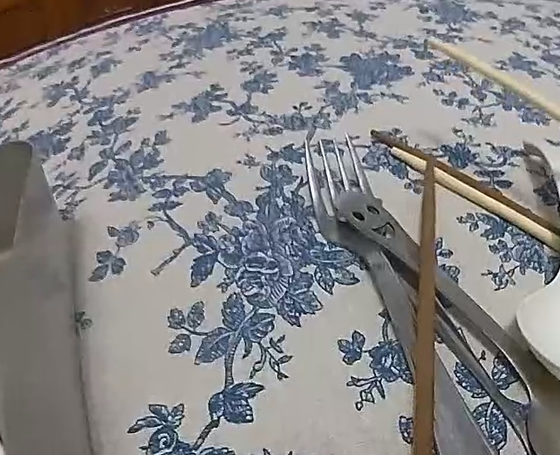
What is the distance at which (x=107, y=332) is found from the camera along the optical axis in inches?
7.37

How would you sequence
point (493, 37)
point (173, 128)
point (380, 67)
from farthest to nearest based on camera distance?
1. point (493, 37)
2. point (380, 67)
3. point (173, 128)

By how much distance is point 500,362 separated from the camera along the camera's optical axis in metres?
0.153

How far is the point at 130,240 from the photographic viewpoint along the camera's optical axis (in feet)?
0.749

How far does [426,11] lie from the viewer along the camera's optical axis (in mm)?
471

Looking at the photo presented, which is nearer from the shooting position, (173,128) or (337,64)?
(173,128)

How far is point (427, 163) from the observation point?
24.1 cm

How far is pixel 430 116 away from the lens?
0.288m

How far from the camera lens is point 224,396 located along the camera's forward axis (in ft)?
0.518

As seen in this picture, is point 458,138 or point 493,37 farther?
point 493,37

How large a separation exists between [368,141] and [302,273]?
10.2cm

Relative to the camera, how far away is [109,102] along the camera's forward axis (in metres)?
0.365

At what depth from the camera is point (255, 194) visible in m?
0.241

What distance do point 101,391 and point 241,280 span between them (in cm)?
6.6

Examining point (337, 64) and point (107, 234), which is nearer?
point (107, 234)

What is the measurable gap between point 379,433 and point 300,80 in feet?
0.848

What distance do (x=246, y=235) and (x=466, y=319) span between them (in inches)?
3.79

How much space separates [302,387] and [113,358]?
0.071m

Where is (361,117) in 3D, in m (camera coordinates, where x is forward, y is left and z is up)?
(0.291, -0.043, 0.063)

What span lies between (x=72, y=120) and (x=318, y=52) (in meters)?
0.184

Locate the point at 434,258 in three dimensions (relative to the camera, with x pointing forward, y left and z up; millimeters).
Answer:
(191, -58, -11)

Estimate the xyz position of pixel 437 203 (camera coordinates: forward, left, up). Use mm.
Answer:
(222, -68, 12)

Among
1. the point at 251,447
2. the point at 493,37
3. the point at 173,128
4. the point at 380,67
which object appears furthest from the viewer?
the point at 493,37
